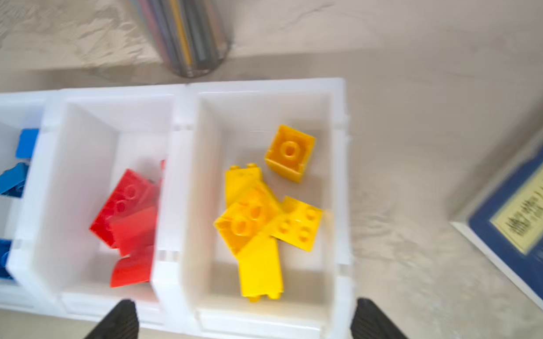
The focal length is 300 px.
Please determine whether the surface at (x=498, y=5) is closer to the camera than the yellow legos at (x=253, y=220).
=> no
Need depth of the surface at (x=247, y=94) from the camera. Answer in centimetres. No need to be exact. Just the number.
=> 22
How far would I have to move to get from the yellow legos at (x=253, y=220) to the surface at (x=247, y=94) in a straight line in centimetres? No need to be exact. Just the number.
=> 9
which is nearer, the surface at (x=93, y=51) or the surface at (x=416, y=226)
=> surface at (x=416, y=226)
dist the surface at (x=132, y=10) to the surface at (x=93, y=51) in centimetres? No need to be exact. Just the number.
=> 16
From the camera, how far is the surface at (x=132, y=10) in centimetres? No need to be exact. Just the number.
=> 23
